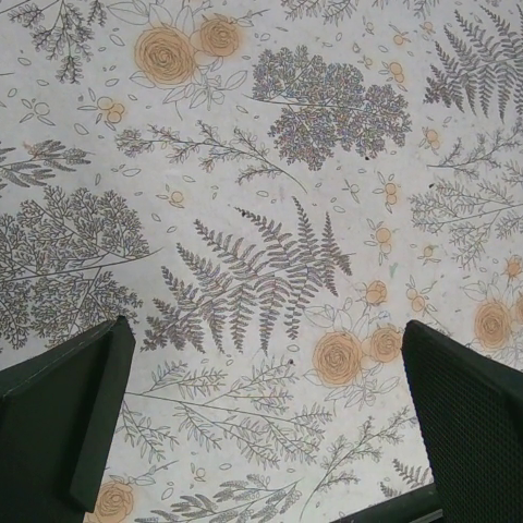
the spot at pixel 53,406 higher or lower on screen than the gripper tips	lower
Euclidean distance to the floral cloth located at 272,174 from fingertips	0.196 metres
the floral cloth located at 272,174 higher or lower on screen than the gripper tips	higher
